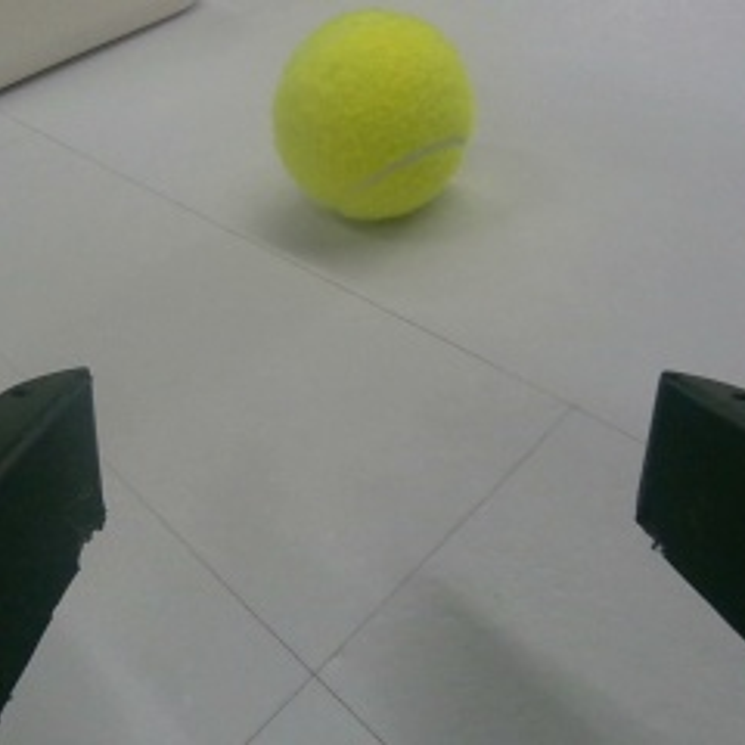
Query: For my lab report, what is the width of the tennis ball? Report lengths in m.
Result: 0.063
Query: From where this photo was taken, how far away is the tennis ball? Report lengths in m.
Result: 0.199
